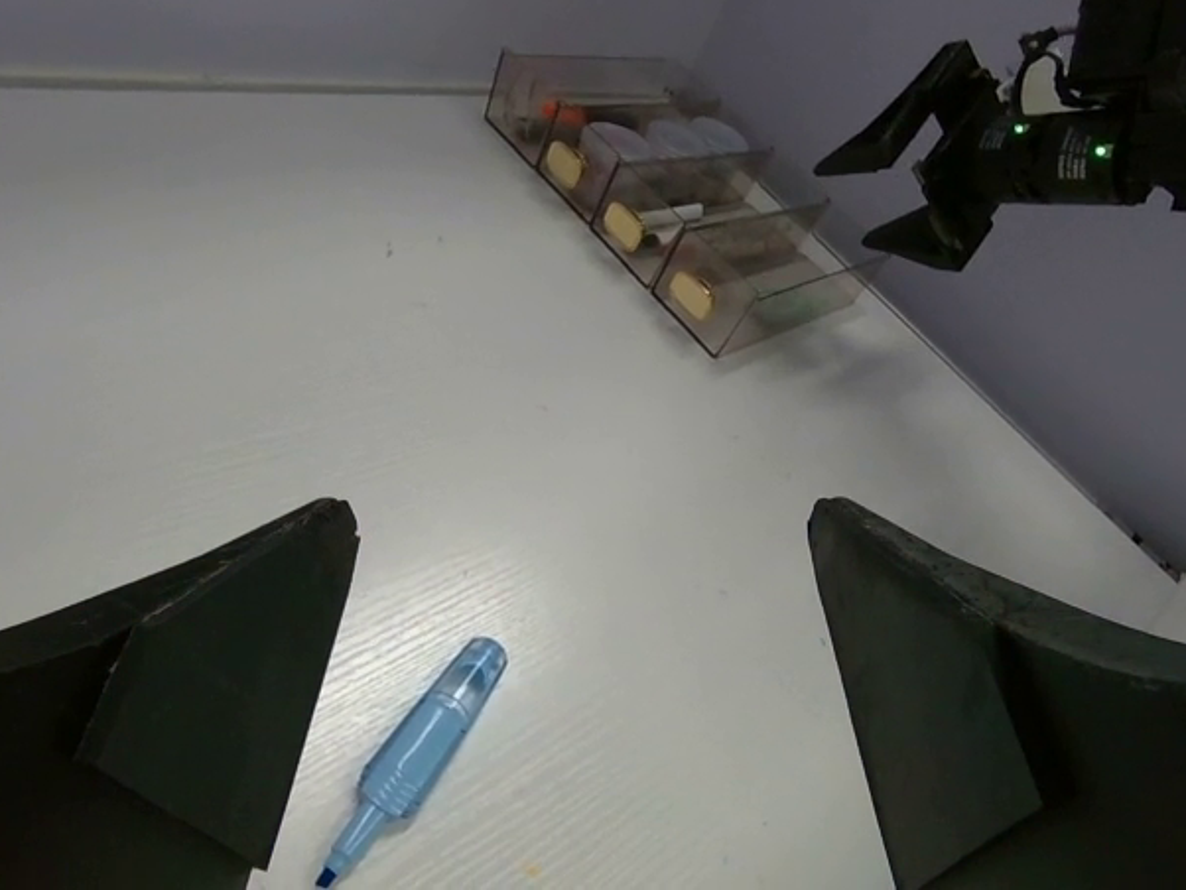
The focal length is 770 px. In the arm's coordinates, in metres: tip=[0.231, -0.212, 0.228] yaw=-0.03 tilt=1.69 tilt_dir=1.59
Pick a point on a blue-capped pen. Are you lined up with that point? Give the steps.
Blue-capped pen: pixel (396, 780)
Going straight down, the gripper lands at: (385, 855)
Error right in the picture ~ -0.003 m
Error up in the picture ~ 0.024 m
Picture right, in the arm's axes = (cos(yaw), sin(yaw)) = (cos(-0.03), sin(-0.03)) = (1.000, -0.030)
Picture up, in the arm's axes = (-sin(yaw), cos(yaw)) = (0.030, 1.000)
Move = error right * picture right + error up * picture up = -0.003 * (1.000, -0.030) + 0.024 * (0.030, 1.000) = (-0.002, 0.024) m
Target = tip + move = (0.231, -0.212) + (-0.002, 0.024) = (0.229, -0.188) m
Distance to move = sqrt((-0.002)**2 + 0.024**2) = 0.024 m
Lined up (within 0.02 m)? 0.024 >= 0.02, so no
